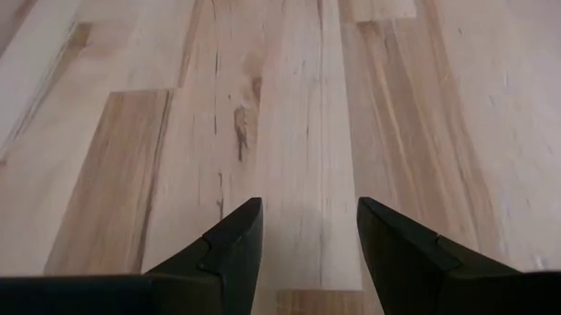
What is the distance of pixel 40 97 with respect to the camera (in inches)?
7.00

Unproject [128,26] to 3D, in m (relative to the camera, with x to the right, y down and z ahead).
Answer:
(-0.100, -0.087, 0.198)

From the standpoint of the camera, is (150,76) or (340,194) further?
(150,76)

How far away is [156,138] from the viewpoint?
15.4 cm

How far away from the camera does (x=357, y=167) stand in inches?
5.24

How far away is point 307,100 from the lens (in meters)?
0.153

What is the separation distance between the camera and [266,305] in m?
0.112

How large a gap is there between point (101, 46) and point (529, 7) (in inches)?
10.06

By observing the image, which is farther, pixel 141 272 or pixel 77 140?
pixel 77 140

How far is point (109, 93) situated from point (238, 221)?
134mm

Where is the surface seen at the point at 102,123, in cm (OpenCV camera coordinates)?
(-9.6, -1.8, 16.2)

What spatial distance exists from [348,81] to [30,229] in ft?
0.552

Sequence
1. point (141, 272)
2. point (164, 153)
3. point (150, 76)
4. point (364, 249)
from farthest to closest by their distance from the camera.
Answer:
point (150, 76), point (164, 153), point (141, 272), point (364, 249)

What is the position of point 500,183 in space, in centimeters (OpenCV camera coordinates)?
(9.1, 1.1, 12.2)

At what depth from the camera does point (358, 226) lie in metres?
0.104

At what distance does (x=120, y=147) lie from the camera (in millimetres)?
154

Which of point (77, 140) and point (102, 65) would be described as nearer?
point (77, 140)

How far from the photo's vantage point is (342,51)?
0.166 m

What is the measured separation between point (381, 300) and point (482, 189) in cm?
7.0

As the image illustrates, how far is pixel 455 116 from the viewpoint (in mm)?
139

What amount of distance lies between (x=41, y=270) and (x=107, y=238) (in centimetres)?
3.0

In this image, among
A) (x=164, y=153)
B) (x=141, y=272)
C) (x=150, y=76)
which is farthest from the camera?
(x=150, y=76)
